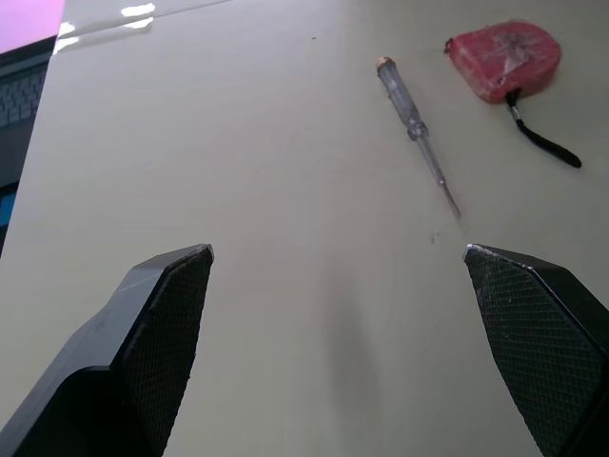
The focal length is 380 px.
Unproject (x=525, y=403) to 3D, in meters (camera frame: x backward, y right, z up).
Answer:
(-0.075, 0.045, -0.036)

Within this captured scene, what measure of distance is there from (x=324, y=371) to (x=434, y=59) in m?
0.223

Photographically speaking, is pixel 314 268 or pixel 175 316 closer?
pixel 175 316

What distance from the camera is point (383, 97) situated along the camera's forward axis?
0.822ft

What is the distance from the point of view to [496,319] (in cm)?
8.7

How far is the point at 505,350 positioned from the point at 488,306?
0.038 feet

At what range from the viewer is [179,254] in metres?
0.086

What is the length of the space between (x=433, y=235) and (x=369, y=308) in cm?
5.2

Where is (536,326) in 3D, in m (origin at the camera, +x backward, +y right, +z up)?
(-0.072, 0.045, -0.019)

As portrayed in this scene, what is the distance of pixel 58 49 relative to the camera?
343 millimetres

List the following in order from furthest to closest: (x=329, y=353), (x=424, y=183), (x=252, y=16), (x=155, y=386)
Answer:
1. (x=252, y=16)
2. (x=424, y=183)
3. (x=329, y=353)
4. (x=155, y=386)

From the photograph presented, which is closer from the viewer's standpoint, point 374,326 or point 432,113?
point 374,326

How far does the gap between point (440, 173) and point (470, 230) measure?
0.039m

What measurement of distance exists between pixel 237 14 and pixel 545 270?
339 millimetres

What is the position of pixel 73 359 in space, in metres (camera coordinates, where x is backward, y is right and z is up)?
(-0.056, -0.035, -0.020)

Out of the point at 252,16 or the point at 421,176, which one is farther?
the point at 252,16

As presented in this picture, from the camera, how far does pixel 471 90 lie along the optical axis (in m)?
0.245

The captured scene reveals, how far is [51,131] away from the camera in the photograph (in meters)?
0.287

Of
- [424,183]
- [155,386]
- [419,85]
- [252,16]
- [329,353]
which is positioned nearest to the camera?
[155,386]

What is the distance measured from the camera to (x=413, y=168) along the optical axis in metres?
0.218

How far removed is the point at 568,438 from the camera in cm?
6.2

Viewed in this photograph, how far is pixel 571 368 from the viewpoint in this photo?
0.204ft
